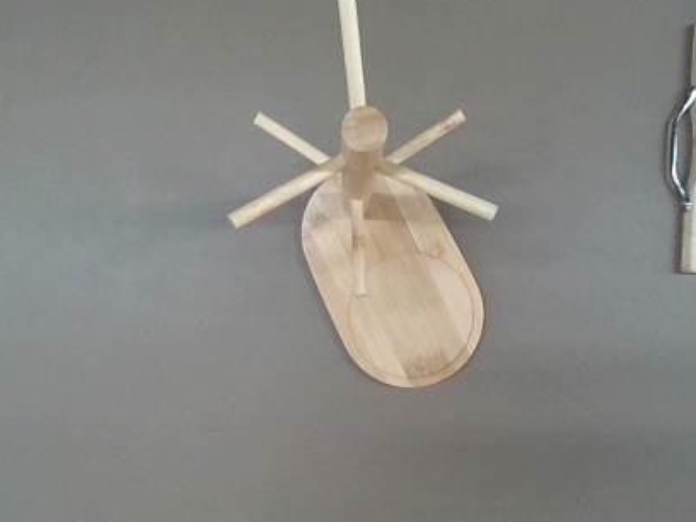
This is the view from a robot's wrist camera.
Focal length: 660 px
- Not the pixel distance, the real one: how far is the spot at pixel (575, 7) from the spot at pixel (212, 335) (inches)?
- The vector from the spot at pixel (575, 7) to the spot at pixel (212, 335) has a length of 18.4 inches.
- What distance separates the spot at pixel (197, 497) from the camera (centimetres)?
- Measured from the camera, the spot at pixel (197, 497) is 62.0 centimetres away.
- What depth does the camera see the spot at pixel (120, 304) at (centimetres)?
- Along the camera's viewing axis, the spot at pixel (120, 304) is 63.0 centimetres out.
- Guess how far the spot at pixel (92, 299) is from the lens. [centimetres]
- In this image, the depth of the spot at pixel (92, 299) is roughly 63.0 centimetres.
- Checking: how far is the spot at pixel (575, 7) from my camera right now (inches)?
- Measured from the camera, the spot at pixel (575, 7) is 25.8 inches away.
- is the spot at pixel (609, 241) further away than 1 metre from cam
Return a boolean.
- false
